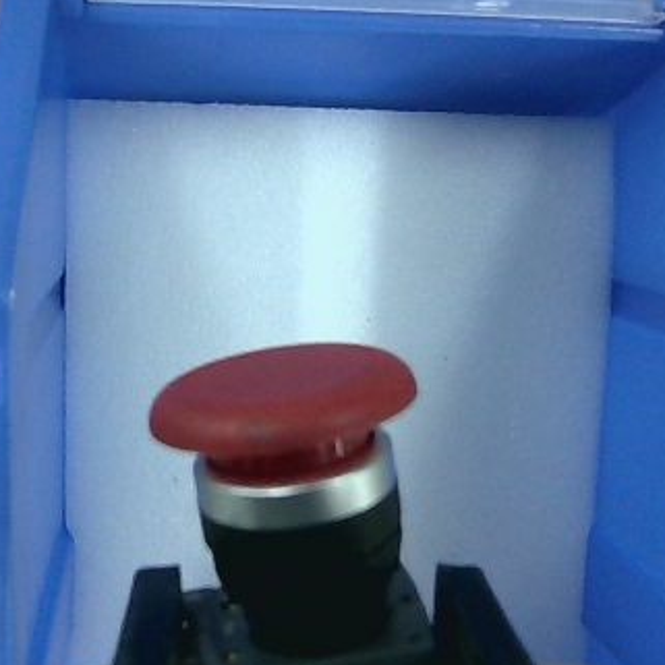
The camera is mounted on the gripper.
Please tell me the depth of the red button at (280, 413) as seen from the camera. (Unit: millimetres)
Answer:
Around 142 millimetres.
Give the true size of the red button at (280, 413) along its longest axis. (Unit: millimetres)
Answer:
Around 41 millimetres.
